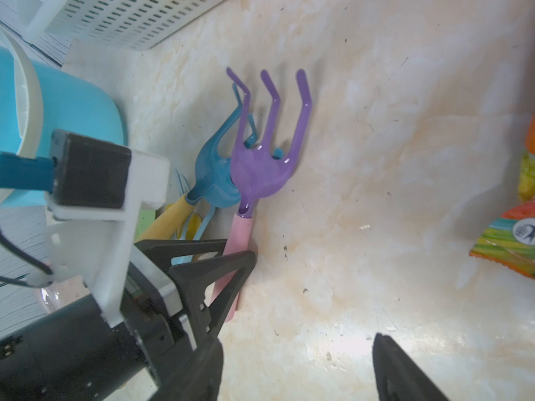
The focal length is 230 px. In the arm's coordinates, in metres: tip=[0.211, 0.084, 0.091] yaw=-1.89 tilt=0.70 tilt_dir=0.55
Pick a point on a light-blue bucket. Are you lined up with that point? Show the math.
Light-blue bucket: at (28, 97)
Where the gripper would land if it went straight down: (361, 282)
Gap right in the image: about -0.297 m
Gap up in the image: about 0.146 m
Image right, in the arm's axes = (cos(yaw), sin(yaw)) = (cos(-1.89), sin(-1.89)) = (-0.314, -0.949)
Image up, in the arm's axes = (-sin(yaw), cos(yaw)) = (0.949, -0.314)
Move = gap right * image right + gap up * image up = -0.297 * (-0.314, -0.949) + 0.146 * (0.949, -0.314) = (0.232, 0.236) m
Goal = tip + move = (0.211, 0.084) + (0.232, 0.236) = (0.443, 0.320) m
Length of the move = sqrt(0.232^2 + 0.236^2) = 0.331 m
Lined up (within 0.02 m)? 0.331 >= 0.02, so no
